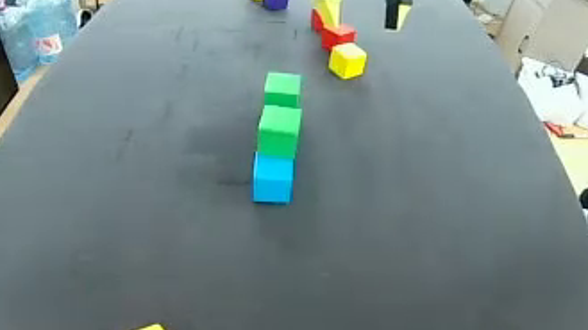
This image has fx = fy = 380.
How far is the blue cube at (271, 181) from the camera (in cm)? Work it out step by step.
True size ≈ 3.6 cm
Opposite edges: (270, 201), (274, 157)
Apparent size = √((274 − 270)² + (201 − 157)²) = 44 px
Distance from the camera = focal length × true size ÷ apparent size = 380 × 3.6 ÷ 44 = 31.1 cm
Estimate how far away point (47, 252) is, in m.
0.24
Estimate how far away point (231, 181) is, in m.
0.32
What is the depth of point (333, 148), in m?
0.36
